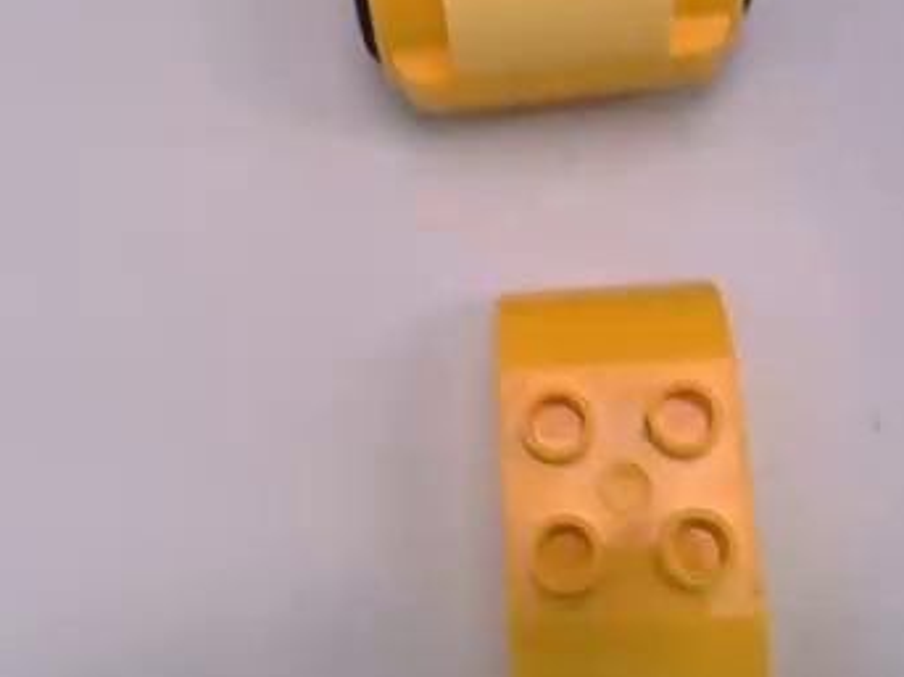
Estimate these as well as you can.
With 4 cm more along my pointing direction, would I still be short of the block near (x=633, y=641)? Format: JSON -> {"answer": false}
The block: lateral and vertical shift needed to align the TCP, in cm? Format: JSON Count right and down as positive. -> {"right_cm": 2.3, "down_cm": 2.5}
